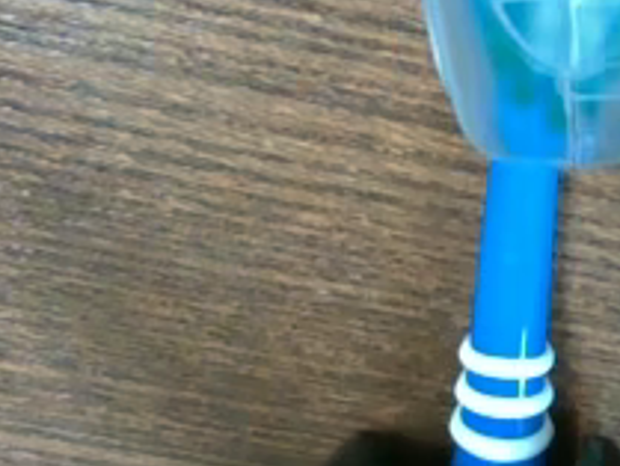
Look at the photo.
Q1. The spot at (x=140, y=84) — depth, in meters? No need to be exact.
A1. 0.09 m

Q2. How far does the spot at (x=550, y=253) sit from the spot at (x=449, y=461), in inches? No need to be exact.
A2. 1 in

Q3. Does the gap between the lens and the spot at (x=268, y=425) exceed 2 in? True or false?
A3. true

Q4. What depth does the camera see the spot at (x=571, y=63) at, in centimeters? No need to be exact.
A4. 7 cm

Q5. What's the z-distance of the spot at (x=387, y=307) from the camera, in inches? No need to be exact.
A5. 4 in

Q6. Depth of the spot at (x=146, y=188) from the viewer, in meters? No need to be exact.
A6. 0.09 m

